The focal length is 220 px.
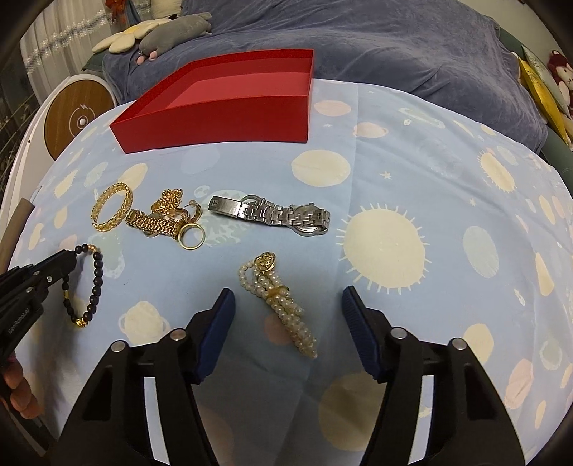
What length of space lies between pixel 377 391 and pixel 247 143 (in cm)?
22.6

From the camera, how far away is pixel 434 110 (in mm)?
241

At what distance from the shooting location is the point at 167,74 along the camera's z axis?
26.56 inches

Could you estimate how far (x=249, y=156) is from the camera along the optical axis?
0.630ft

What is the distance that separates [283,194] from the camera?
0.544 feet

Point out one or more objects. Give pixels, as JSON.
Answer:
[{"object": "pearl bracelet", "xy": [282, 304]}]

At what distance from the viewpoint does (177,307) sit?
123mm

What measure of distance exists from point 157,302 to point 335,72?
79.2 cm

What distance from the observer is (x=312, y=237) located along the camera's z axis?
14.6 cm

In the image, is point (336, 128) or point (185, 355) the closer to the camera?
point (185, 355)

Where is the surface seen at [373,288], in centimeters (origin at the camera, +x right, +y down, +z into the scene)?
(5.3, 3.4, 12.4)

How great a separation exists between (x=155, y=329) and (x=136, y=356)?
0.059 m

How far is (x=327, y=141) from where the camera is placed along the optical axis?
20.1cm

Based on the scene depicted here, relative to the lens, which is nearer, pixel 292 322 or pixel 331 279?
pixel 292 322

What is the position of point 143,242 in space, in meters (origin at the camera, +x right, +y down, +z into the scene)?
(-0.115, 0.008, 0.150)

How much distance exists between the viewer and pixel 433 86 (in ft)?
1.695

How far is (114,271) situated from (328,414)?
18.1 cm

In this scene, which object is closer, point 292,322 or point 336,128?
point 292,322
